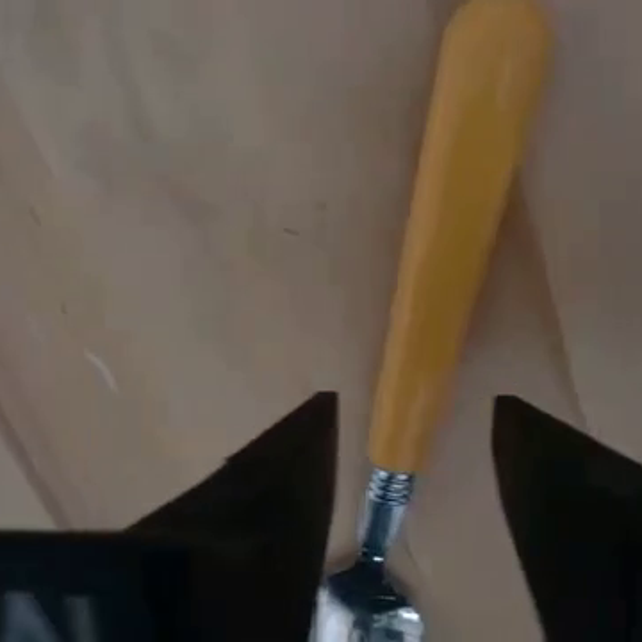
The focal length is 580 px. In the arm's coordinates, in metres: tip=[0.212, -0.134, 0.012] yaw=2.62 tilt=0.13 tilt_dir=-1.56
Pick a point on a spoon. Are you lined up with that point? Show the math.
Spoon: pixel (434, 330)
Spot straight below the gripper: (425, 396)
Gap right in the picture ≈ 0.002 m
Gap up in the picture ≈ 0.015 m
Picture right, in the arm's axes = (cos(yaw), sin(yaw)) = (cos(2.62), sin(2.62)) = (-0.867, 0.498)
Picture up, in the arm's axes = (-sin(yaw), cos(yaw)) = (-0.498, -0.867)
Move = gap right * picture right + gap up * picture up = 0.002 * (-0.867, 0.498) + 0.015 * (-0.498, -0.867) = (-0.009, -0.012) m
New position = tip + move = (0.212, -0.134) + (-0.009, -0.012) = (0.203, -0.146) m
Distance to move = sqrt((-0.009)^2 + (-0.012)^2) = 0.015 m
Lined up (within 0.02 m)? 0.015 < 0.02, so yes
